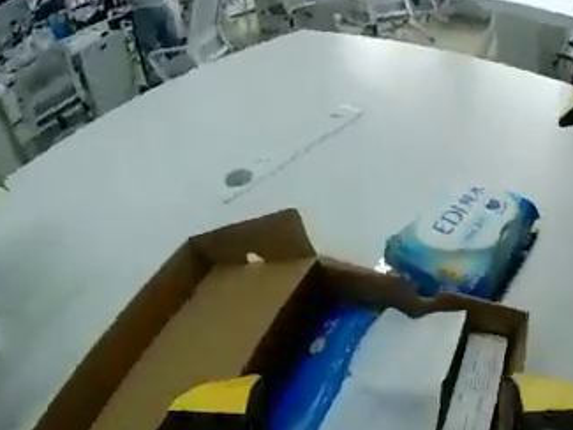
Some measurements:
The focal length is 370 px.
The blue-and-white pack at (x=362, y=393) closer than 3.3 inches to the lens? Nope
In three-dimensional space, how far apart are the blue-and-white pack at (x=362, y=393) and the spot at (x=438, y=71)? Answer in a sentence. The real-world distance between the blue-and-white pack at (x=362, y=393) and the spot at (x=438, y=71) is approximately 29.8 inches.
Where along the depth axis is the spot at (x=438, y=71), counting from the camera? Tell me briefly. The spot at (x=438, y=71) is at a depth of 29.5 inches.
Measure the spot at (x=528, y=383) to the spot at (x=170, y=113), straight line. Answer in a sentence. In the real scene, the spot at (x=528, y=383) and the spot at (x=170, y=113) are separated by 32.1 inches, point to point.
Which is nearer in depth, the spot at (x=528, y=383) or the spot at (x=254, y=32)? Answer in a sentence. The spot at (x=528, y=383) and the spot at (x=254, y=32) differ in depth, and the closer of them is the spot at (x=528, y=383).
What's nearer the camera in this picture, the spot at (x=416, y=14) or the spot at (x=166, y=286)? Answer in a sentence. Between the spot at (x=416, y=14) and the spot at (x=166, y=286), the one more in the foreground is the spot at (x=166, y=286).
